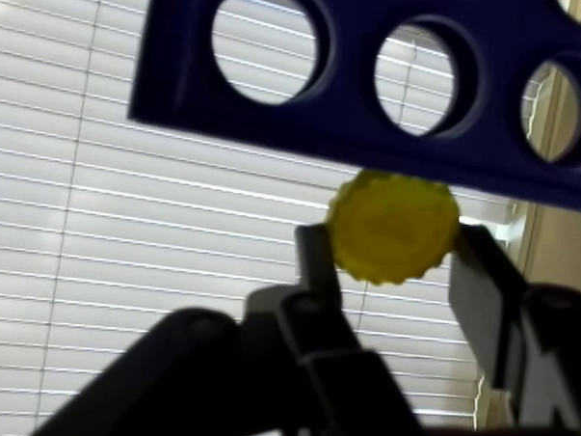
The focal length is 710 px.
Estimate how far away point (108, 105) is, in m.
0.658
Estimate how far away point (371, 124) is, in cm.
15.0
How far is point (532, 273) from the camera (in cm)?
82.0
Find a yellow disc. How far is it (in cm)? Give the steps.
Location: (395, 228)
Edge pixels: (326, 217), (452, 243)
Span in the image = √((452 - 326)² + (243 - 217)²) = 129 px
Physical span ≈ 3.0 cm
Distance from the camera = focal length · physical span / span in the image = 710 · 3.0 / 129 = 16.5 cm
